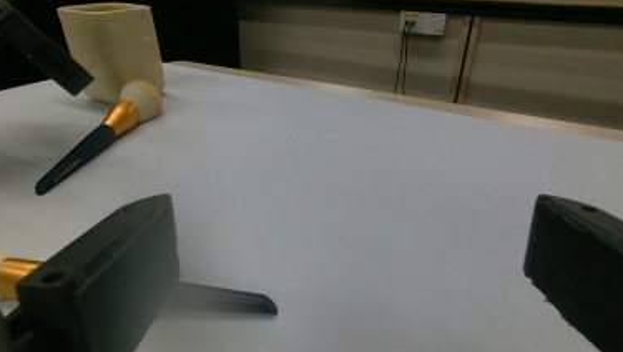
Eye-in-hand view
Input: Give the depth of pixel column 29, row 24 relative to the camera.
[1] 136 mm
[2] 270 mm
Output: 2
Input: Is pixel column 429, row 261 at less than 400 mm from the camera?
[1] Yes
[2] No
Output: 1
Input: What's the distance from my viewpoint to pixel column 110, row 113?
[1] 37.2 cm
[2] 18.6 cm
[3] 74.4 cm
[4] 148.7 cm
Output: 1
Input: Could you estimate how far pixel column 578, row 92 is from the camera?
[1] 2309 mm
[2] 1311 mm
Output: 2
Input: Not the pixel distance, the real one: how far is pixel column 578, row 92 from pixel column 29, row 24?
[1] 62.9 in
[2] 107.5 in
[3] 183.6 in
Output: 1
